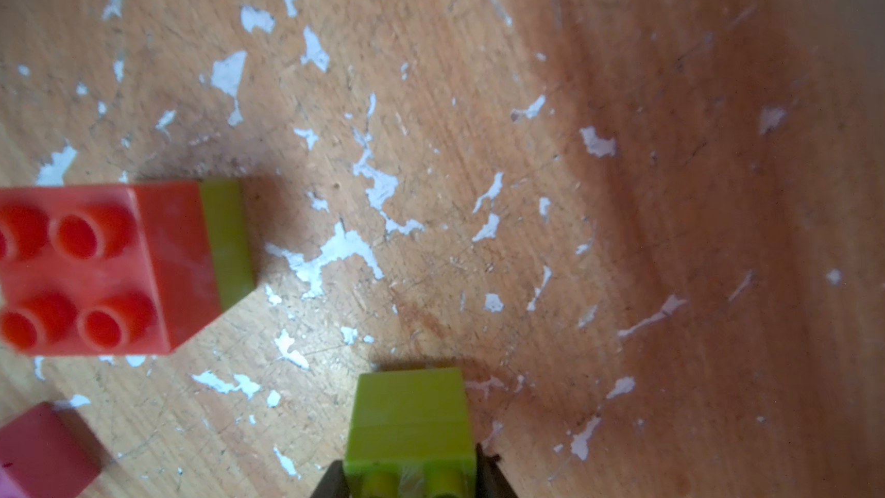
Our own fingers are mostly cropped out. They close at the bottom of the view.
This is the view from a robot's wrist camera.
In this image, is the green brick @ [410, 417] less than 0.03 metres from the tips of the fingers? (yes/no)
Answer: Yes.
